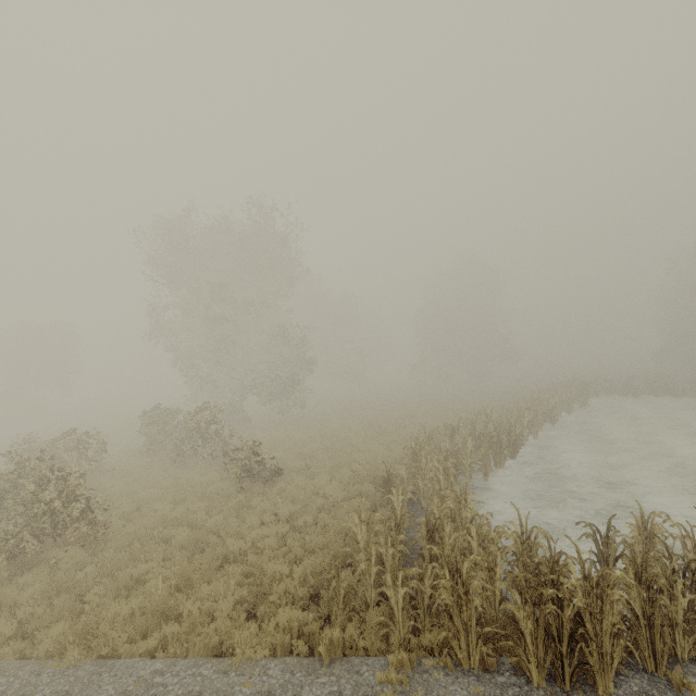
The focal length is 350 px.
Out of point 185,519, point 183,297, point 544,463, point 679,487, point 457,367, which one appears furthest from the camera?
point 457,367

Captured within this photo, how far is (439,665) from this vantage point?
515cm

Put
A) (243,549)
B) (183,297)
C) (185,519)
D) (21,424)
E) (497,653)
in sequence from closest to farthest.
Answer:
(497,653) < (243,549) < (185,519) < (183,297) < (21,424)

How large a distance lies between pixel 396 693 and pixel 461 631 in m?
1.21

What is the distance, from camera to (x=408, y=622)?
576cm

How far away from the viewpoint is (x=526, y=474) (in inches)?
561

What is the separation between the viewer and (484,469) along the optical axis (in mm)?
13594

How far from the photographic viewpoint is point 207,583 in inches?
292

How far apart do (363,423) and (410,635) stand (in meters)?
17.9

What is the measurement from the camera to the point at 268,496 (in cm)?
1260

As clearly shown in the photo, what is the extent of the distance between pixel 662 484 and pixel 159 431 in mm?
22884

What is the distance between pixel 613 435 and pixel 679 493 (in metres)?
8.49

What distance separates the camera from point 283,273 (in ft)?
89.4

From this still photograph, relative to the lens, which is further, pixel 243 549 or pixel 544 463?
pixel 544 463

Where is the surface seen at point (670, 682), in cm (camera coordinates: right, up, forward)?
(432, -448, 466)

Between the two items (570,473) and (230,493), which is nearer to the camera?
(230,493)

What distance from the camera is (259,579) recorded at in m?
7.88

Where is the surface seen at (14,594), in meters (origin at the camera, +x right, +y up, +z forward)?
(-6.90, -5.10, 7.20)

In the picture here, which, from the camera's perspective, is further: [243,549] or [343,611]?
[243,549]

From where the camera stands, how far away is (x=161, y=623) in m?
6.61

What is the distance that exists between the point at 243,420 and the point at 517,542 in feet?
74.1
